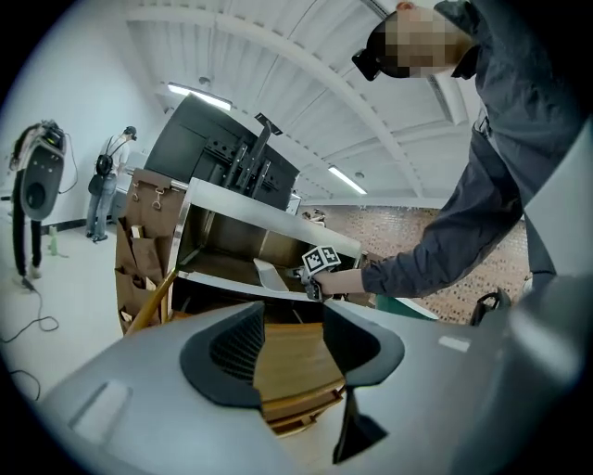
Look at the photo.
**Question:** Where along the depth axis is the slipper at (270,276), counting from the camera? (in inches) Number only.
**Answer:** 24.0

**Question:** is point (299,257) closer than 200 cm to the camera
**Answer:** yes

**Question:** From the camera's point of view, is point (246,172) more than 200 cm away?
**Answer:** no

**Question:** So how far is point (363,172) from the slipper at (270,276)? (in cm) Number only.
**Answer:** 350.0

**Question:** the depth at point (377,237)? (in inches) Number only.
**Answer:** 130.2

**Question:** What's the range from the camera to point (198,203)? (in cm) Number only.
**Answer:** 37.2

